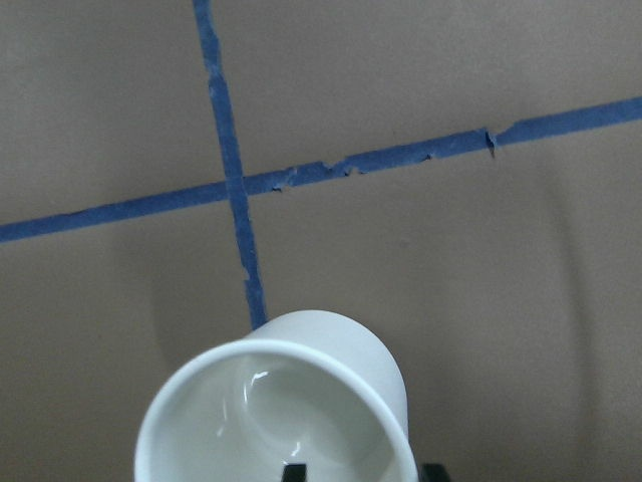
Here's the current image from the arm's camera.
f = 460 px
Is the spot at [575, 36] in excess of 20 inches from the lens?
no
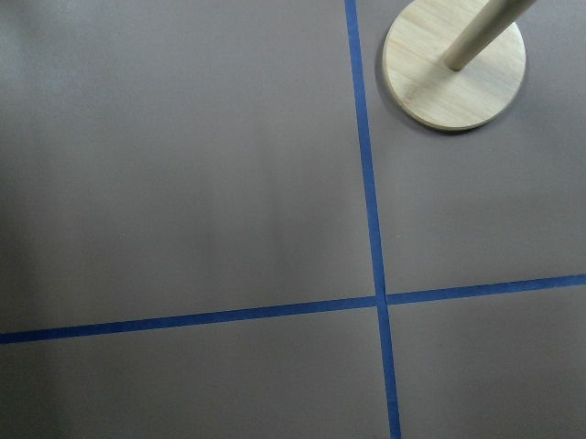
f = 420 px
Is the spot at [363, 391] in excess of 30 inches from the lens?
no
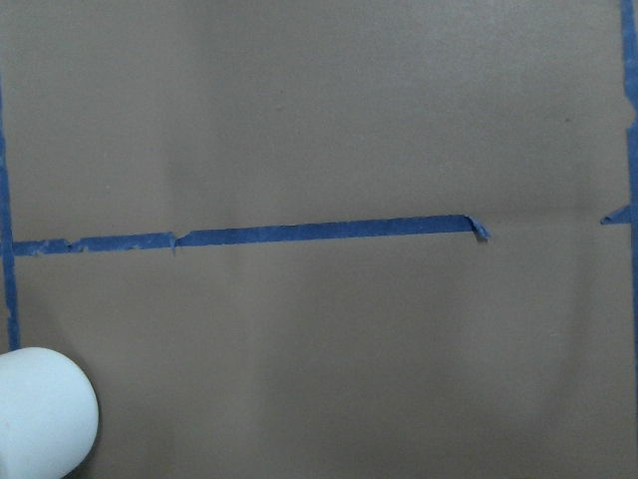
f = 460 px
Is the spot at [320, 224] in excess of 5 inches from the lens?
yes
